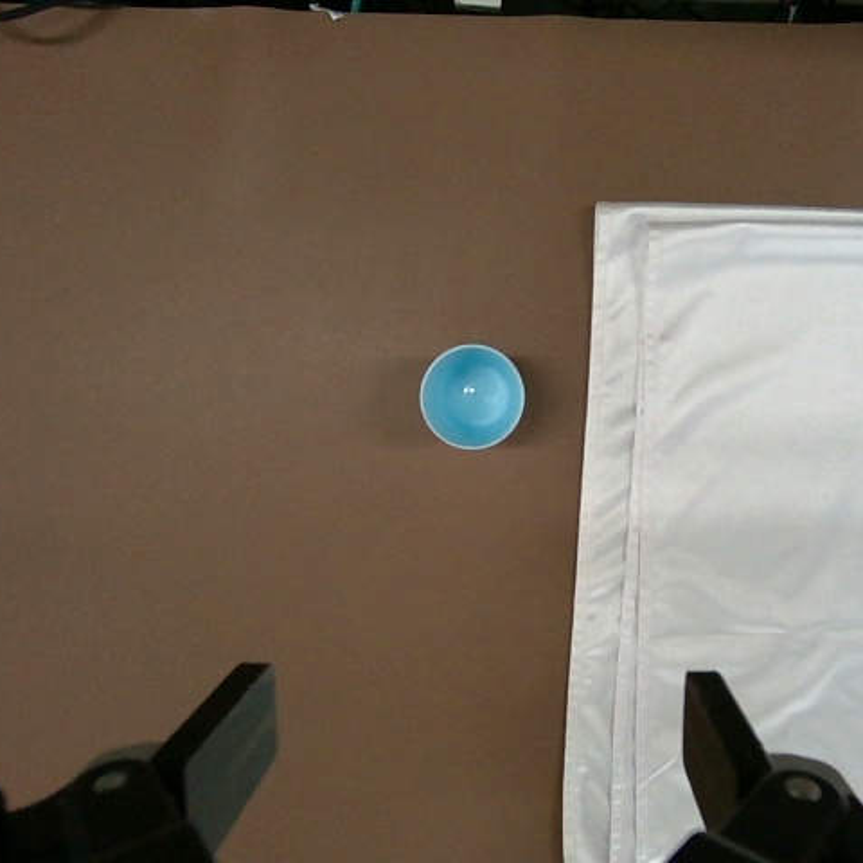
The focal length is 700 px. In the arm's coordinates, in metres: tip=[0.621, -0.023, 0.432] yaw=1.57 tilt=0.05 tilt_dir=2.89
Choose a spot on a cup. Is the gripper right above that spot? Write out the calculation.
Cup: pixel (471, 398)
Spot straight below the gripper: (508, 493)
Error right in the image: about -0.029 m
Error up in the image: about 0.082 m
Image right, in the arm's axes = (cos(yaw), sin(yaw)) = (cos(1.57), sin(1.57)) = (0.001, 1.000)
Image up, in the arm's axes = (-sin(yaw), cos(yaw)) = (-1.000, 0.001)
Move = error right * image right + error up * image up = -0.029 * (0.001, 1.000) + 0.082 * (-1.000, 0.001) = (-0.082, -0.029) m
New position = tip + move = (0.621, -0.023) + (-0.082, -0.029) = (0.539, -0.052) m
Distance to move = sqrt((-0.082)^2 + (-0.029)^2) = 0.087 m
Lined up (within 0.02 m)? 0.087 >= 0.02, so no
